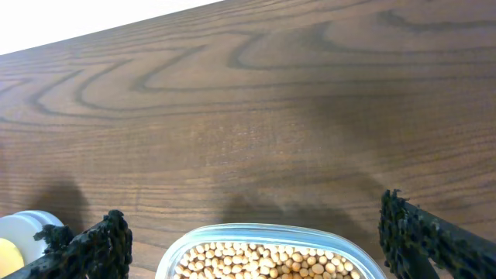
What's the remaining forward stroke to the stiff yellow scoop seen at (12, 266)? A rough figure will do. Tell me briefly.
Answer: About 10 cm, forward only.
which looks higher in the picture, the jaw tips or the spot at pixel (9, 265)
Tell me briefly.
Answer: The jaw tips are higher in the picture.
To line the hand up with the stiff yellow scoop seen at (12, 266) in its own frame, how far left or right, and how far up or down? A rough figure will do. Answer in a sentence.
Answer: In the gripper's frame, pointing the fingers straight at the stiff yellow scoop seen at (12, 266) calls for a shift of 23 cm left and 15 cm down.
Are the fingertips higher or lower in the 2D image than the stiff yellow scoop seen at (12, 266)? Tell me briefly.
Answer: In the 2D image, the fingertips appear higher than the stiff yellow scoop seen at (12, 266).
